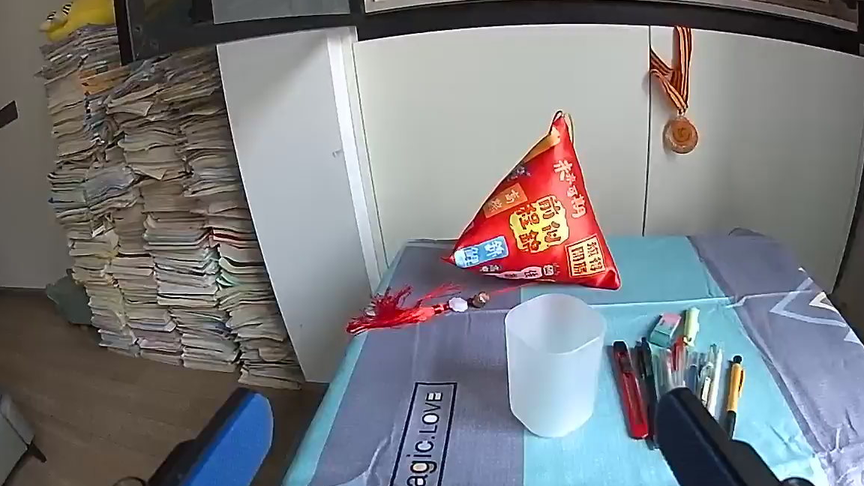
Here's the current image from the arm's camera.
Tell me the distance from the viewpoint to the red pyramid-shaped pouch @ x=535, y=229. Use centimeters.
roughly 49.3 centimeters
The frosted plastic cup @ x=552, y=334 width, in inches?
roughly 2.8 inches
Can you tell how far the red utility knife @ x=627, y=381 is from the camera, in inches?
roughly 15.4 inches
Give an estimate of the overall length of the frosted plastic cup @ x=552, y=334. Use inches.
roughly 4.6 inches
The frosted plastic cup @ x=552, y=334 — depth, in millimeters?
roughly 370 millimeters
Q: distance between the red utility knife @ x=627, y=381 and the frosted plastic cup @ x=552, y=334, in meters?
roughly 0.093 meters
